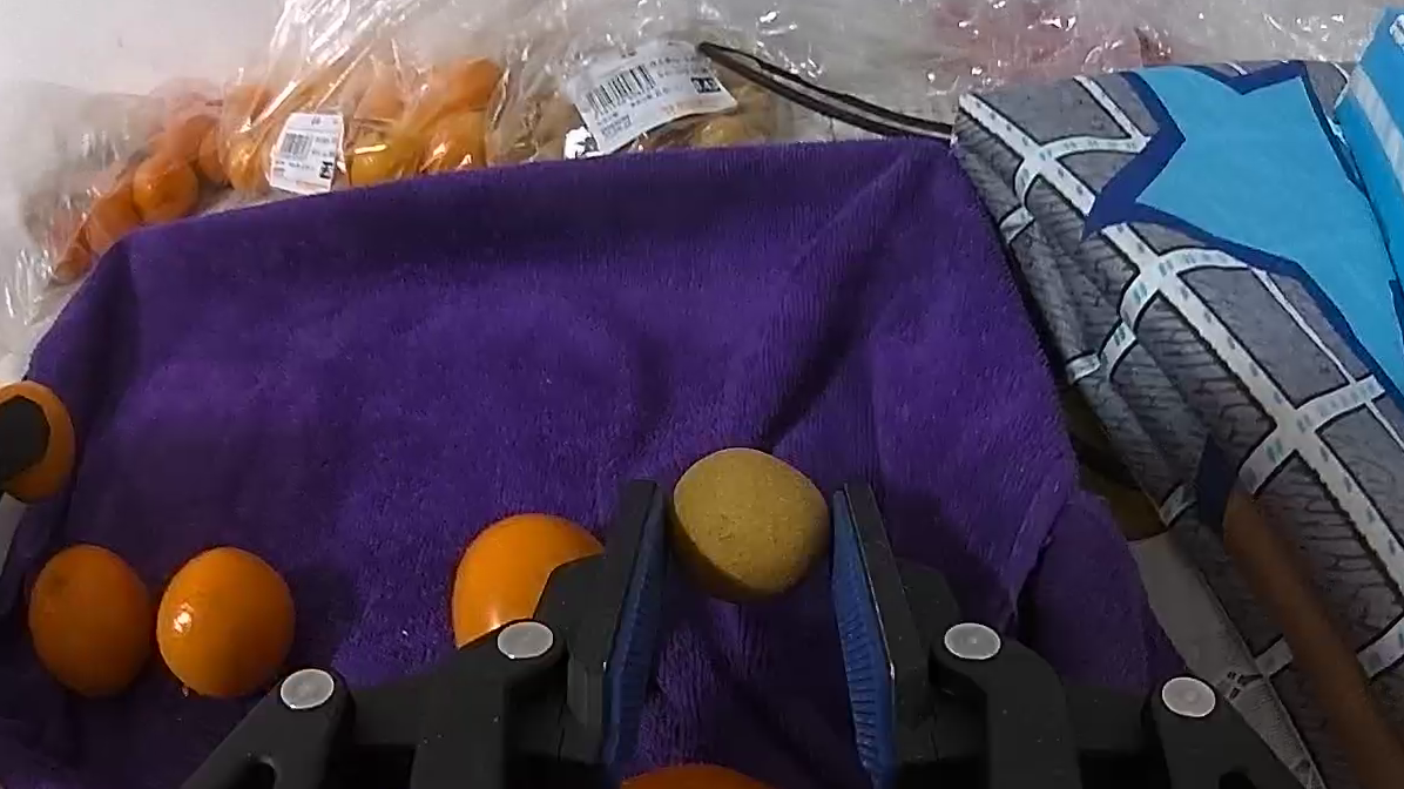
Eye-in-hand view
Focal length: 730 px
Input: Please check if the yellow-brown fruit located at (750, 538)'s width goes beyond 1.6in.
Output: Nope.
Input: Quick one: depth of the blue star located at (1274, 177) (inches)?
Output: Approx. 6.5in.
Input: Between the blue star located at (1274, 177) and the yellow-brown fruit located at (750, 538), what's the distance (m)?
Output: Approx. 0.178m.
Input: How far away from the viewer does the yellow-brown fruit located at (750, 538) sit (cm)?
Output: Approx. 11.1cm.
